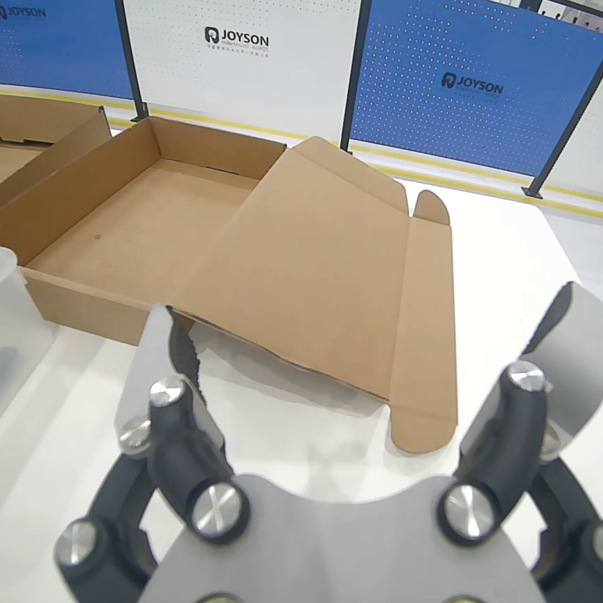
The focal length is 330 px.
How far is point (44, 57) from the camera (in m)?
2.088
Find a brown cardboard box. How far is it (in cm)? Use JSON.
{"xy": [299, 251], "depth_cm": 34.8}
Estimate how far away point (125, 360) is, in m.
0.288
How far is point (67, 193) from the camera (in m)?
0.369
